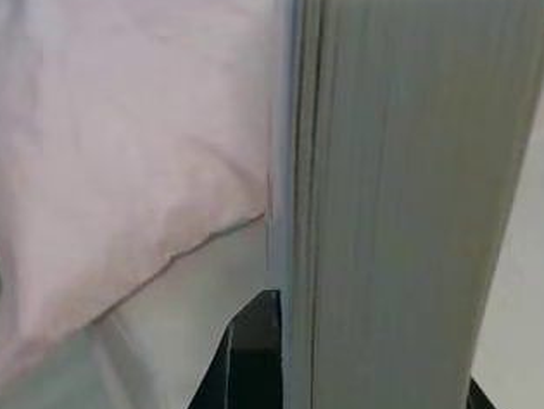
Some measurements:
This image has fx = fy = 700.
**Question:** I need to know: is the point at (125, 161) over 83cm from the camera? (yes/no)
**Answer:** no

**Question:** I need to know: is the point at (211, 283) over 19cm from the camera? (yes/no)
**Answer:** yes

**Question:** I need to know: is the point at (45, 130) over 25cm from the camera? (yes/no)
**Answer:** yes

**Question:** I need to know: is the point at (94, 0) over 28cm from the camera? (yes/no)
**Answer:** yes

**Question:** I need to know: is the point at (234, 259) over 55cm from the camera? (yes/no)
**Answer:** no

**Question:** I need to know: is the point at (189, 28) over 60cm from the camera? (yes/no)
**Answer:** no

